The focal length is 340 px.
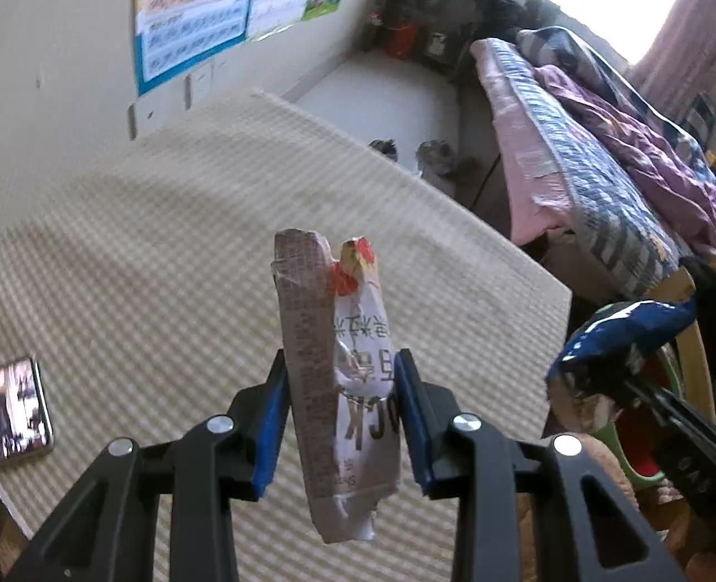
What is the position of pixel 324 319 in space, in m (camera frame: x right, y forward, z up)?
(-0.011, 0.108, -0.009)

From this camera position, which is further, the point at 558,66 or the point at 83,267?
the point at 558,66

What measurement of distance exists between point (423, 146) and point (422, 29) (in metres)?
1.36

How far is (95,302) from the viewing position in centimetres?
21.8

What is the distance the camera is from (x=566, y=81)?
94.3 centimetres

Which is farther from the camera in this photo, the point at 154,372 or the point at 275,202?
the point at 275,202

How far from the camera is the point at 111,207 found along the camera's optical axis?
0.876ft

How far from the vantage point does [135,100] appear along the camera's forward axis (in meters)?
0.45

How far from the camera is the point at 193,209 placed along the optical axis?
293mm

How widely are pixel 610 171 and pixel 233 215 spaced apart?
0.85 metres

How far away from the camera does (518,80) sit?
912 millimetres

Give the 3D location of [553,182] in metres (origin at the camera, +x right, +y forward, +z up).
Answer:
(0.342, 0.506, 0.183)

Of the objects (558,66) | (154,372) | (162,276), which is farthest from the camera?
(558,66)

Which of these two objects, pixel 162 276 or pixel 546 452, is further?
pixel 162 276

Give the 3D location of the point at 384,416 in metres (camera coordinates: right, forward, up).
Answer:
(0.008, 0.102, -0.039)

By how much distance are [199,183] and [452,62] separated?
92.06 inches

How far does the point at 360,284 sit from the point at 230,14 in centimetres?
82.3

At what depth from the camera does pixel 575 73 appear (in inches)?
40.73

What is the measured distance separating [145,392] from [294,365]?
16.7cm

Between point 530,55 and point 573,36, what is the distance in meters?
0.26

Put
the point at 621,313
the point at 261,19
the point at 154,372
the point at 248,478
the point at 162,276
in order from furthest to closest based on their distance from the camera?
the point at 261,19 → the point at 162,276 → the point at 154,372 → the point at 621,313 → the point at 248,478

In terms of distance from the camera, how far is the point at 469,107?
1.57 metres

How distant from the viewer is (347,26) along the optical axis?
1404mm
